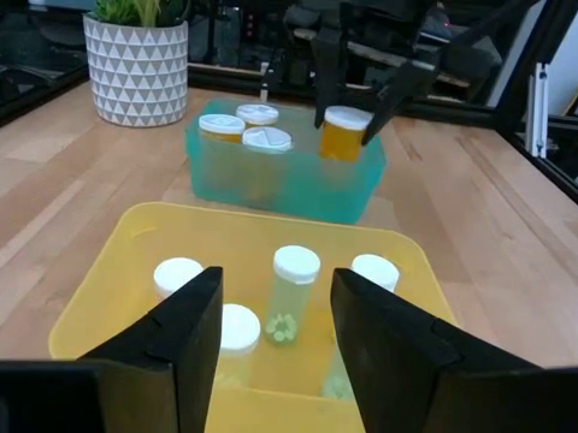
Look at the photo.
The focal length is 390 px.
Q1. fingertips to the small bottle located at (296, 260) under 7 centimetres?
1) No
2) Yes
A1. 1

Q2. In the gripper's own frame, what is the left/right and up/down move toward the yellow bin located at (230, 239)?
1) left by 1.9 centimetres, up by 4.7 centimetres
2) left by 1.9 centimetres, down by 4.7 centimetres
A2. 2

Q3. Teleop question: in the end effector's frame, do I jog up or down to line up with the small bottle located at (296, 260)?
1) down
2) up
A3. 1

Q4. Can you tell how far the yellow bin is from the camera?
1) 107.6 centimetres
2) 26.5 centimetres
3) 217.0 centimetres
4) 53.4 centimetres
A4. 2

